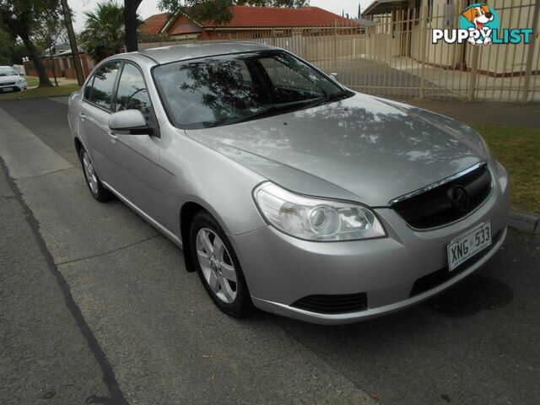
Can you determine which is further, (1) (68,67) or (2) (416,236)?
(1) (68,67)

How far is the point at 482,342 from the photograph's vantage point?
250 centimetres

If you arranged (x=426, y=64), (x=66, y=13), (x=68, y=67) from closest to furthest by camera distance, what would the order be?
(x=426, y=64) → (x=66, y=13) → (x=68, y=67)

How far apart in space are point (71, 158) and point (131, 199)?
439cm

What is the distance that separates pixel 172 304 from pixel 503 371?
6.71 feet

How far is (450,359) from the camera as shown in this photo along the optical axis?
7.83ft

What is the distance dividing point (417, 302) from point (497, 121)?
18.8 ft

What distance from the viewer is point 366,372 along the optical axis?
7.72 ft

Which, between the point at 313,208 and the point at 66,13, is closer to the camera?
the point at 313,208

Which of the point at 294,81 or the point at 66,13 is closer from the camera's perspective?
the point at 294,81

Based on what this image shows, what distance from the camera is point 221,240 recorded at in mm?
2627

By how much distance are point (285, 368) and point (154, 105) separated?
6.78ft

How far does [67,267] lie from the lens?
149 inches

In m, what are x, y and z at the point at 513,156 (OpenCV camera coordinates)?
(2.74, -0.52, 5.07)

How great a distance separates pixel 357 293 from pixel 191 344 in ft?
3.59

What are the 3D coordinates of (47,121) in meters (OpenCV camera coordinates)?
(-6.06, -2.19, 12.27)

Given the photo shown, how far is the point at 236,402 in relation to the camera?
7.34 feet

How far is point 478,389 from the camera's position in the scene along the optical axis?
2.18m

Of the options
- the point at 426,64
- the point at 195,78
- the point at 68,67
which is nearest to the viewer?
the point at 195,78

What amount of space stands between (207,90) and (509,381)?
2727 millimetres

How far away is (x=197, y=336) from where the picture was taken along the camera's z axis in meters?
2.76

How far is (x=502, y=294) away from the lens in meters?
2.92

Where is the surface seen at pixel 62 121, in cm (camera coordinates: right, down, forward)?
(-555, -216, 1207)
